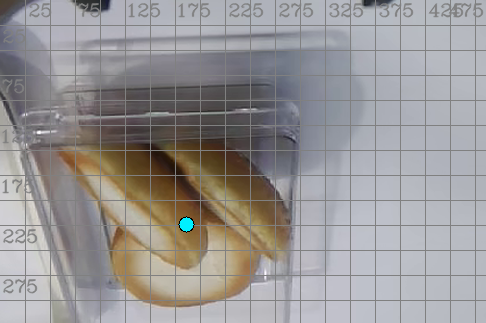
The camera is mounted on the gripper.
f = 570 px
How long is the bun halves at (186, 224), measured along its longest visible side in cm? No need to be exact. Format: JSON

{"result_cm": 8}

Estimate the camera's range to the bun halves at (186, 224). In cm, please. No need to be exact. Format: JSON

{"result_cm": 29}

